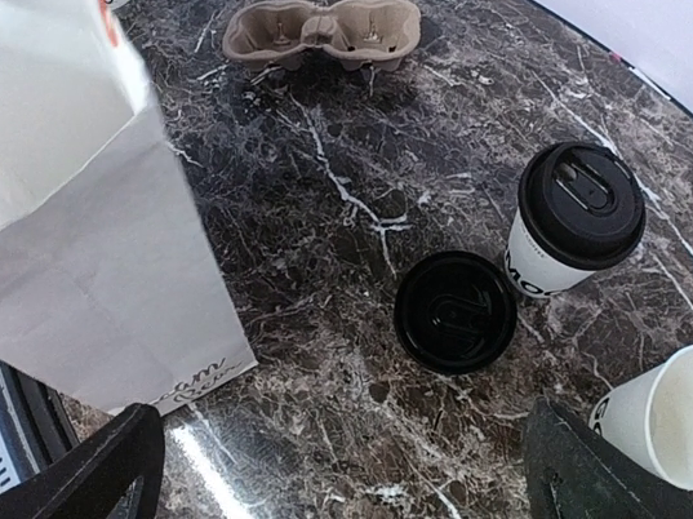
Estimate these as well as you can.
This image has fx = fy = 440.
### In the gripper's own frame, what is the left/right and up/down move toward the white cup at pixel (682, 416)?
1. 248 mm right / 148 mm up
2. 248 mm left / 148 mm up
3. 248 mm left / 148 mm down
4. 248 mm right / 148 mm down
4

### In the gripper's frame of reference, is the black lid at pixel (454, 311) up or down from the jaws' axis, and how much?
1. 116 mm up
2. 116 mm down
2

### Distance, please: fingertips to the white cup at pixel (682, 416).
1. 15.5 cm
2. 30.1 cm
2

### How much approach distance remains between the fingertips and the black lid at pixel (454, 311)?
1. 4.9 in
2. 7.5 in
2

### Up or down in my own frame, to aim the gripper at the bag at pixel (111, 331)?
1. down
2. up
1

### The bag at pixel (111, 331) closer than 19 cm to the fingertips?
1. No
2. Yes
2

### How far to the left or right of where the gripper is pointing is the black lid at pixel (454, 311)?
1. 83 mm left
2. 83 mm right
2

